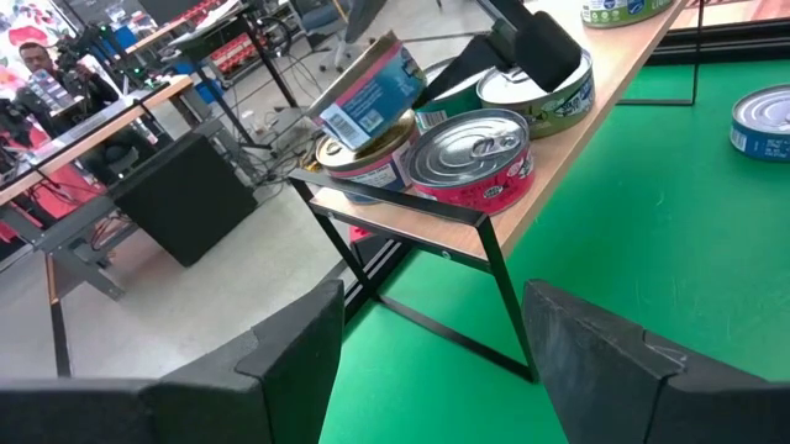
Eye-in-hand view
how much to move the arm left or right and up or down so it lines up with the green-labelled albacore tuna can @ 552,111 9.7 centimeters right; 3.5 centimeters up.
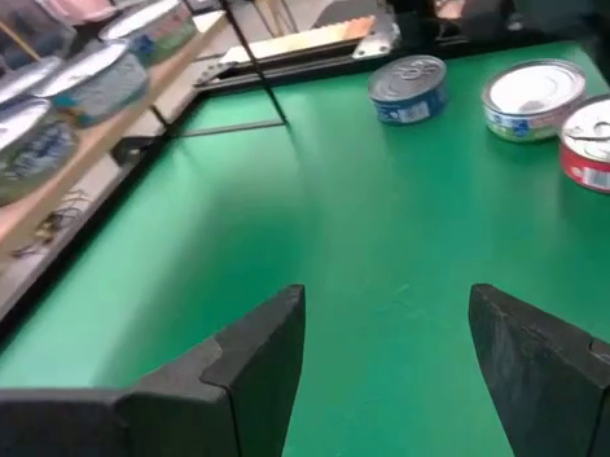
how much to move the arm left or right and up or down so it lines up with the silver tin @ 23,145 23.0 centimeters left; 1.2 centimeters up.
